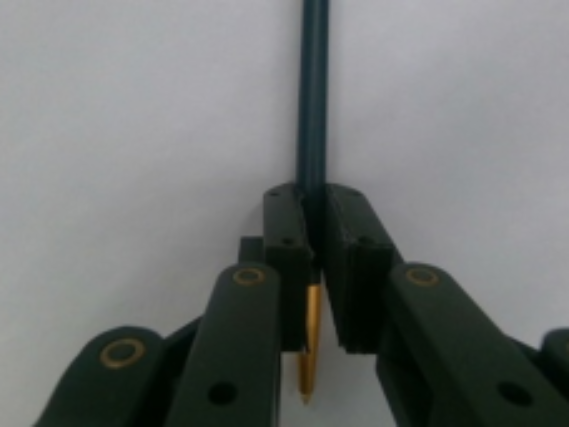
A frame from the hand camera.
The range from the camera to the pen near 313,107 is 0.09 metres.
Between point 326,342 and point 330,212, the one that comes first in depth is point 330,212.
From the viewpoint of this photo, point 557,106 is 0.11 metres away.
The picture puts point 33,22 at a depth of 0.10 metres.
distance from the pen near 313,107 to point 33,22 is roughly 0.08 metres
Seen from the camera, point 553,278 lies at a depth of 0.12 metres.
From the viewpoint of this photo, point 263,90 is 0.10 metres away.
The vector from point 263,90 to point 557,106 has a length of 0.08 metres.
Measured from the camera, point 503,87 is 0.11 metres away.
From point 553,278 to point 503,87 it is 0.06 metres.
